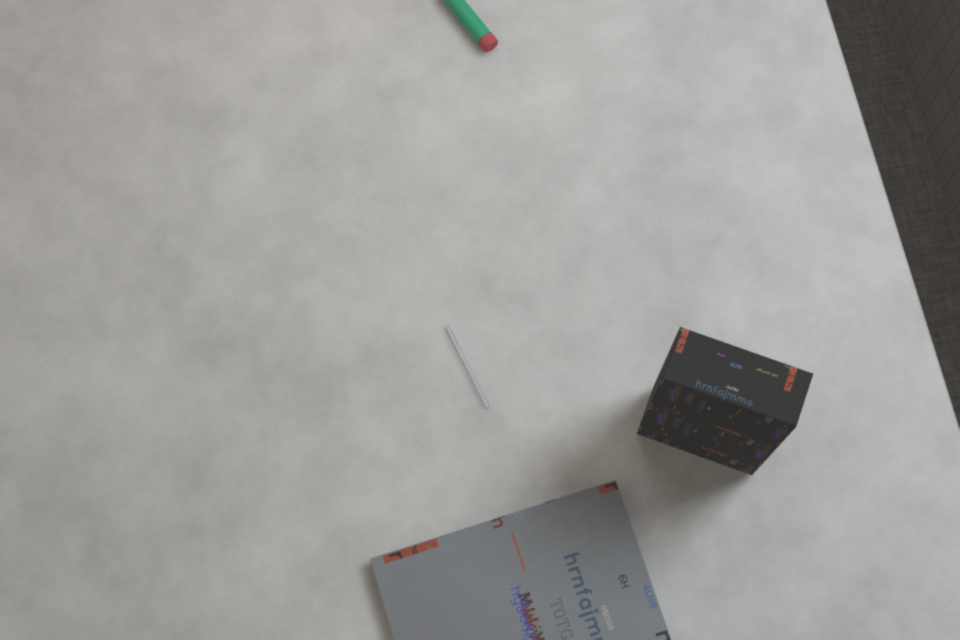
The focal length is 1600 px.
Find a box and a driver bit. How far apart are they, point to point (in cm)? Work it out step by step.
Box: at (723, 402), depth ≈ 108.7 cm
Driver bit: at (467, 366), depth ≈ 127.7 cm
Difference in the image plane ≈ 17.6 cm
Depth difference = 127.7 − 108.7 = 19.0 cm
Straight-line distance = √(difference in the image plane² + depth difference²) = √(17.6² + 19.0²) = 25.9 cm
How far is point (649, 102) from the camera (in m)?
1.342
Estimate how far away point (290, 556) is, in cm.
123.9
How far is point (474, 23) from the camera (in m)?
1.345
